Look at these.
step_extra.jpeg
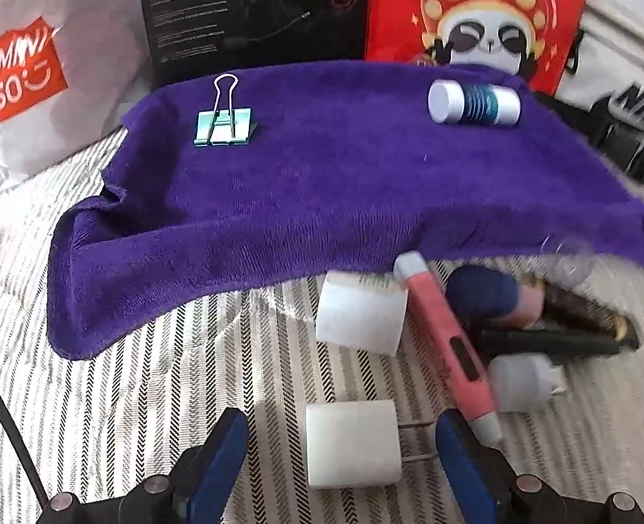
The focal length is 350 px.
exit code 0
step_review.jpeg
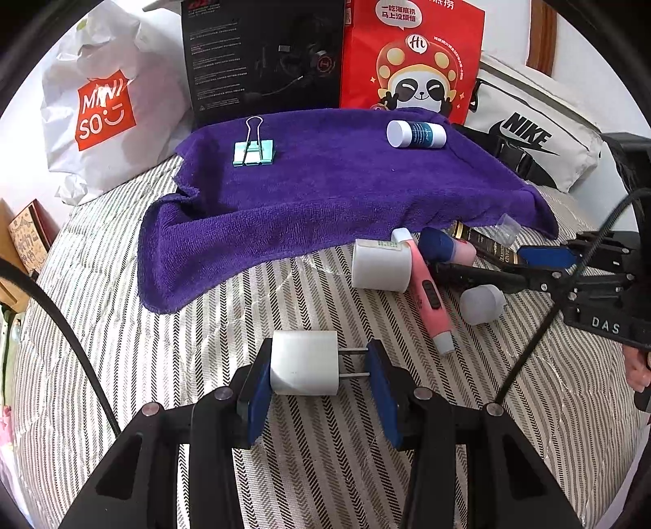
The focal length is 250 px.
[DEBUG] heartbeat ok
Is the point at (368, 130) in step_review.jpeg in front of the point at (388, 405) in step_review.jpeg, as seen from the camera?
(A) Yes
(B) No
(B) No

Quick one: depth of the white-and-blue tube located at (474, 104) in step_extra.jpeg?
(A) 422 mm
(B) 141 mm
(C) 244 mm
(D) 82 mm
(C) 244 mm

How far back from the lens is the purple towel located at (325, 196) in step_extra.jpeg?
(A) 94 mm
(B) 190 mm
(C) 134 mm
(B) 190 mm

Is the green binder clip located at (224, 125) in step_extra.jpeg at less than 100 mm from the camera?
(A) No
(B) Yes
(A) No

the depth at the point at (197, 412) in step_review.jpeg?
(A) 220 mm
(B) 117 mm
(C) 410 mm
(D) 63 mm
(D) 63 mm

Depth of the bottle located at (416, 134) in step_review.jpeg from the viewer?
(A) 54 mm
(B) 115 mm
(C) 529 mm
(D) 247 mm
(D) 247 mm

